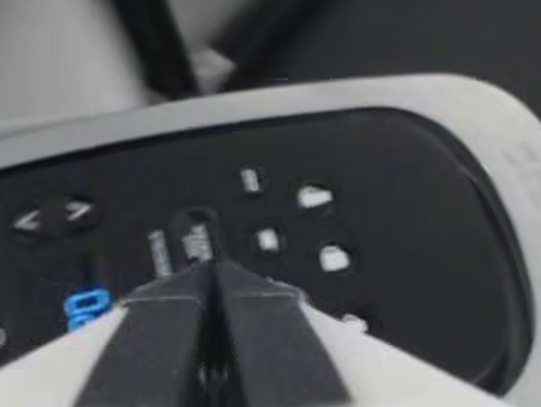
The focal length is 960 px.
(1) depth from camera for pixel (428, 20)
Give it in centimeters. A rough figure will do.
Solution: Depth: 58 cm.
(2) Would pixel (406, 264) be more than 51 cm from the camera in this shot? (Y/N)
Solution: N
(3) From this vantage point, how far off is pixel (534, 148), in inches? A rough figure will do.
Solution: Maybe 9 in.
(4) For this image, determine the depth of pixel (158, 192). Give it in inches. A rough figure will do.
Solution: Somewhere near 9 in.
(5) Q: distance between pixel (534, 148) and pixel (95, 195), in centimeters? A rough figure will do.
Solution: Just about 11 cm.
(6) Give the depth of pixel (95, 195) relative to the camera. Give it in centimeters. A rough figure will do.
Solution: 22 cm.
